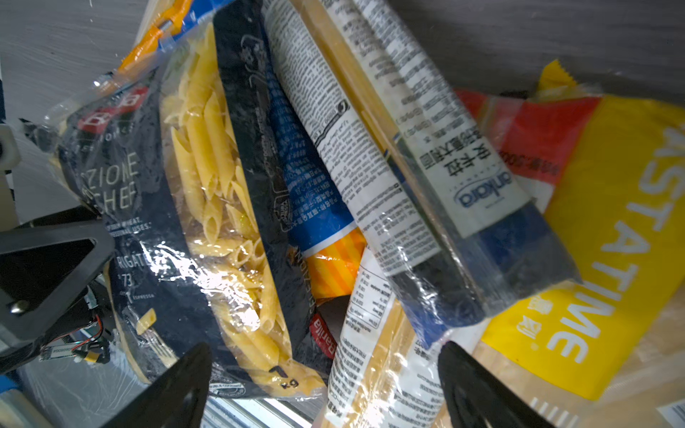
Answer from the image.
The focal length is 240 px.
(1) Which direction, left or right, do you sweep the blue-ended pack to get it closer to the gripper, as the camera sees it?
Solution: left
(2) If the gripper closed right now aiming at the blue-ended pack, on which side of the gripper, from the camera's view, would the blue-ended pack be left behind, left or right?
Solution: right
